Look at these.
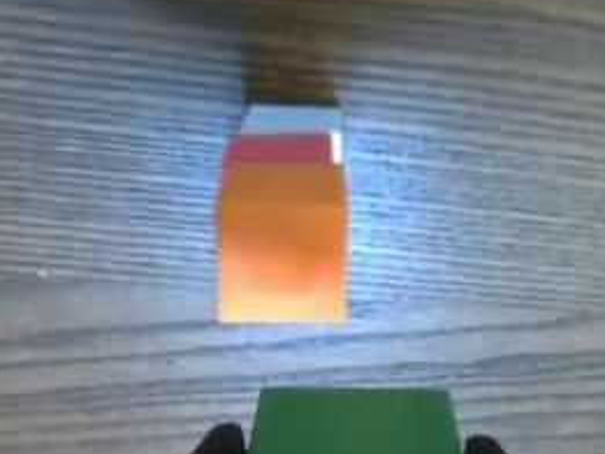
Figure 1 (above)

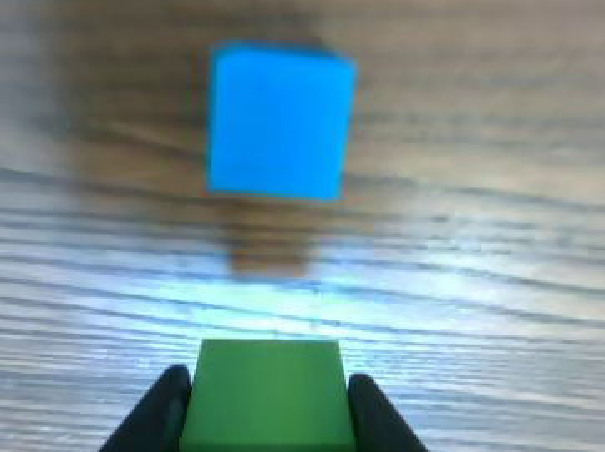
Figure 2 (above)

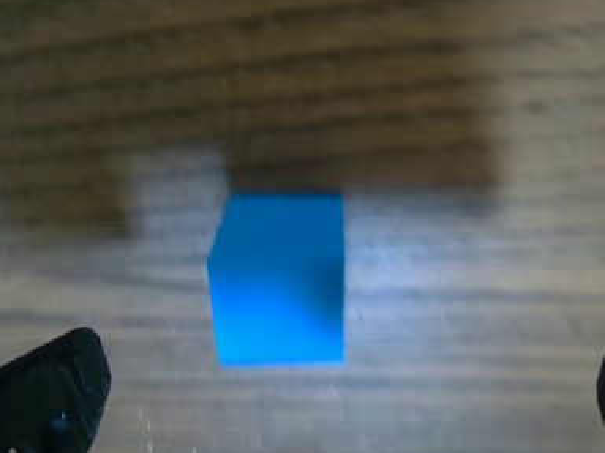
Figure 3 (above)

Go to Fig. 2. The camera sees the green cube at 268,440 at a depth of 3.1 inches.
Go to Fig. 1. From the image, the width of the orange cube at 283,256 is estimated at 1.0 inches.
